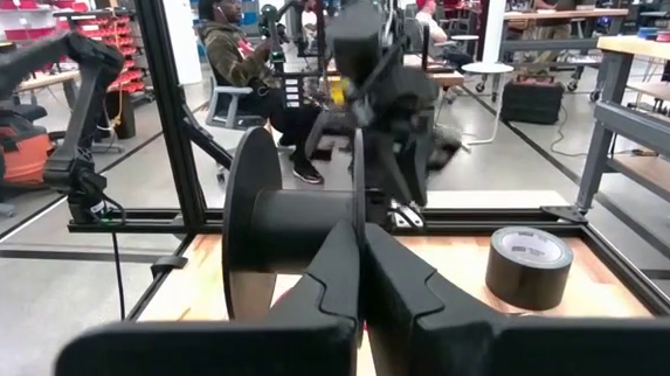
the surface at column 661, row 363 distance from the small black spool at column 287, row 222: 0.10 metres
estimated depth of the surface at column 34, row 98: 3.39 metres
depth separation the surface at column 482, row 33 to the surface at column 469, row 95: 1.58 metres
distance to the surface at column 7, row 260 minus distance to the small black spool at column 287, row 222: 1.83 metres
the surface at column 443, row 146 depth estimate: 0.45 metres
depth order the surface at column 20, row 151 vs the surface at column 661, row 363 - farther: the surface at column 20, row 151
